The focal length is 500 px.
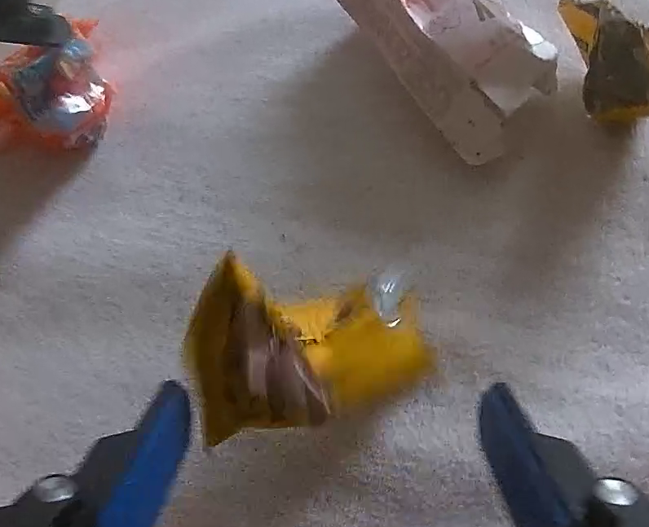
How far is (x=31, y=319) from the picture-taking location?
19.9 cm

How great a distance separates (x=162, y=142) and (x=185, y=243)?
58 millimetres

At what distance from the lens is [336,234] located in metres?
0.178

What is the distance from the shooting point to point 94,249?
20.4 cm

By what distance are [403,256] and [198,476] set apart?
102 millimetres

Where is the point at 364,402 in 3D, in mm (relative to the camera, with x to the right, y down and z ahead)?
(12, 43, 151)

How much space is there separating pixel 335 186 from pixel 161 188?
78 mm

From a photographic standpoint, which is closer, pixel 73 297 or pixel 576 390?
pixel 576 390

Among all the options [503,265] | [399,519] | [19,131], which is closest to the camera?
[399,519]

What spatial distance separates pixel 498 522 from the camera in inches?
4.98

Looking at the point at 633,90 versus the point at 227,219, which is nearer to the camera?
the point at 633,90

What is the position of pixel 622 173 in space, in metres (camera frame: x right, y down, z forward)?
(0.109, -0.033, 0.159)

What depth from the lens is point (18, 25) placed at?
0.548ft

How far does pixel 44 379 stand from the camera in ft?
0.604

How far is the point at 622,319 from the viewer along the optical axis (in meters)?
0.140

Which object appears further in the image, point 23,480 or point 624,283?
point 23,480

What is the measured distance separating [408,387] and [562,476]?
0.074 metres

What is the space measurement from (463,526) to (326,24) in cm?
21.9

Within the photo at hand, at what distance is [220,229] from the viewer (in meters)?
0.191

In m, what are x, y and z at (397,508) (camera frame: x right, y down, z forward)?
(0.022, 0.073, 0.136)

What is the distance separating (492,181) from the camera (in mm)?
170

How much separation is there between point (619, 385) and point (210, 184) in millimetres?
169

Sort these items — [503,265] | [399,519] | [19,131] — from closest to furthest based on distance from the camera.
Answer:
[399,519], [503,265], [19,131]
